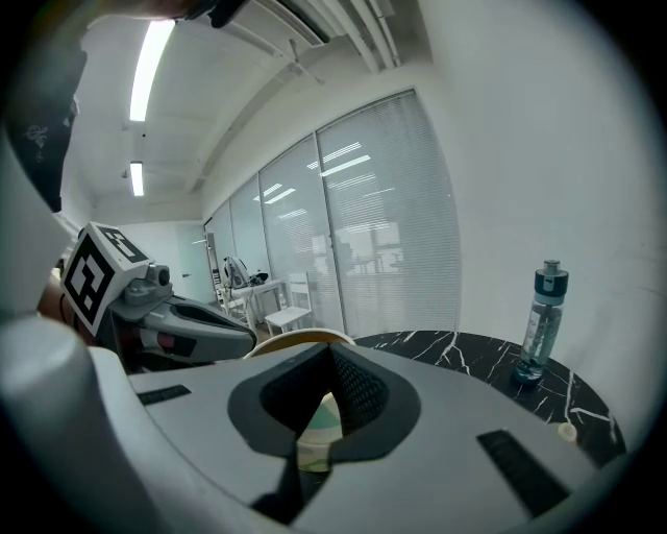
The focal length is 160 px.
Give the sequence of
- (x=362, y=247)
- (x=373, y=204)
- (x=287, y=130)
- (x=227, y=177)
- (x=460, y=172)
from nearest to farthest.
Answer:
1. (x=460, y=172)
2. (x=373, y=204)
3. (x=362, y=247)
4. (x=287, y=130)
5. (x=227, y=177)

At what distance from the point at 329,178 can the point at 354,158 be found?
0.311m

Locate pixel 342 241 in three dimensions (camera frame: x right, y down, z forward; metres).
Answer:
(0.089, -0.229, 1.471)

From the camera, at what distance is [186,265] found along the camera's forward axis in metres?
3.081

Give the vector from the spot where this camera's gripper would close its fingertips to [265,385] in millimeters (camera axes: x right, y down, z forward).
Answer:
(-19, -6, -57)

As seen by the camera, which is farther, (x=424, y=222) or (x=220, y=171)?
(x=220, y=171)

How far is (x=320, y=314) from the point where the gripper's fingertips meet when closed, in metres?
1.742

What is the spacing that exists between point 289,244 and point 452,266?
1.674 m

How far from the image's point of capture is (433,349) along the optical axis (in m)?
0.383

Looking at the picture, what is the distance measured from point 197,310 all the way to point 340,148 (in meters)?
1.679

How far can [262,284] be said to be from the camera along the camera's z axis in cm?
188.1

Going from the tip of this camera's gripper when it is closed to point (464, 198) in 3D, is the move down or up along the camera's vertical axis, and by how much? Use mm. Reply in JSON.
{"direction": "up", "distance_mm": 518}

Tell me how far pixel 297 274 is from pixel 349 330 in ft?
2.741

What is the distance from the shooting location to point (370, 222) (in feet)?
4.249

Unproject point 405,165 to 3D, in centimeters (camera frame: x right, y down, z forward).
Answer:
(57.7, -79.3, 105.3)

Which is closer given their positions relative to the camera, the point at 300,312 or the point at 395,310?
the point at 395,310

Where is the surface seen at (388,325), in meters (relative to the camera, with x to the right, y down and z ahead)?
(0.510, 0.557, 1.355)

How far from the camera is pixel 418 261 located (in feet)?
3.730

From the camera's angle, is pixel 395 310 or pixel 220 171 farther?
pixel 220 171

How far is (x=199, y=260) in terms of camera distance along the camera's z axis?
336.6 cm

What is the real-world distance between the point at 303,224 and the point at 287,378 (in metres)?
1.724

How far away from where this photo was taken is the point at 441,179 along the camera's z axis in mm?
939

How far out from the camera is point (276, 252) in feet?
6.568

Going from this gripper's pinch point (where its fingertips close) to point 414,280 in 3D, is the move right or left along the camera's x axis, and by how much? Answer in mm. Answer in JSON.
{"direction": "right", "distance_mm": 659}

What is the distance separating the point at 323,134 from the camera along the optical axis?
1369 millimetres

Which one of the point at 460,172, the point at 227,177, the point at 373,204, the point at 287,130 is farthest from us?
the point at 227,177

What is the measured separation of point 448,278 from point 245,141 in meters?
3.380
